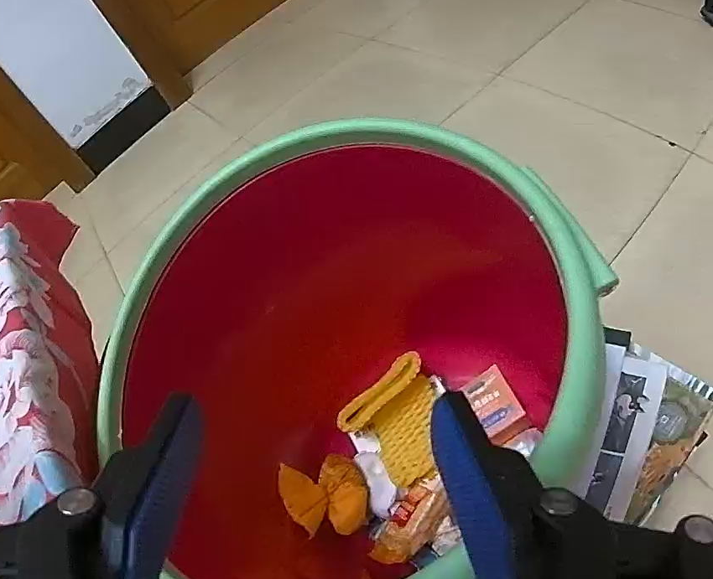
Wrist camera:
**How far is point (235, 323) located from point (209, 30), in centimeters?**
184.3 centimeters

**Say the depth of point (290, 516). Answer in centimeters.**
33.6 centimeters

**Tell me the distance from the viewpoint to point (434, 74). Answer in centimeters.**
119.5 centimeters

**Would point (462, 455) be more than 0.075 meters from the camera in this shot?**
yes

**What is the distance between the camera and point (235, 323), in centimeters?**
32.3 centimeters

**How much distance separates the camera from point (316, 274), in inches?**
13.1 inches

